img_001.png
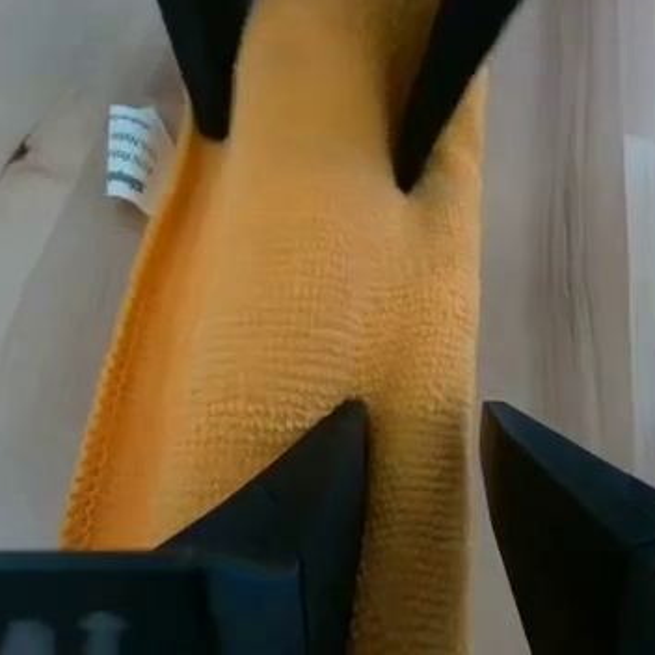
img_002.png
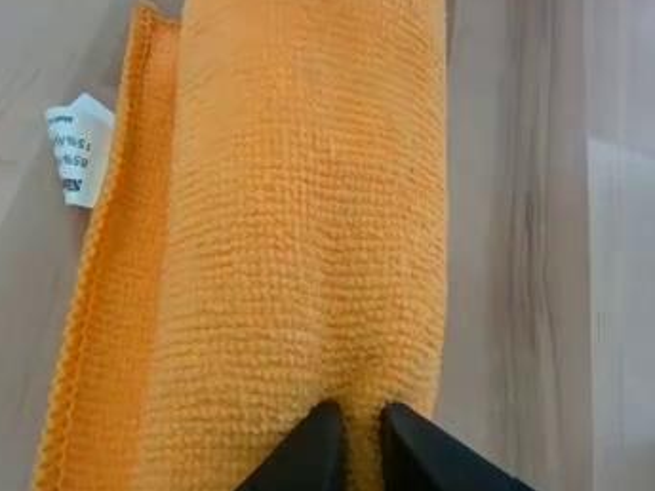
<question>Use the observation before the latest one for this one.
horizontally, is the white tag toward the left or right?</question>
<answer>left</answer>
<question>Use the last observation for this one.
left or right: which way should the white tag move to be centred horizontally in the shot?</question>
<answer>right</answer>
